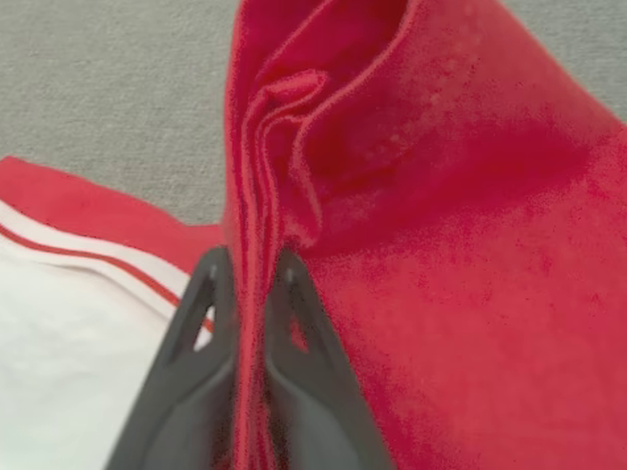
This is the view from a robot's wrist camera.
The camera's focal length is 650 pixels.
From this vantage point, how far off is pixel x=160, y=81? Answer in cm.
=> 30.0 centimeters
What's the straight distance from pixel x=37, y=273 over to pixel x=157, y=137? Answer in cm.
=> 8.9 centimeters
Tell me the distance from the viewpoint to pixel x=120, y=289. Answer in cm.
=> 19.8 centimeters
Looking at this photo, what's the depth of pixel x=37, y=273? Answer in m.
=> 0.209 meters
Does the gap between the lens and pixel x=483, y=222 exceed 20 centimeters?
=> nope
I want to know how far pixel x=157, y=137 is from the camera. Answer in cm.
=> 27.5 centimeters
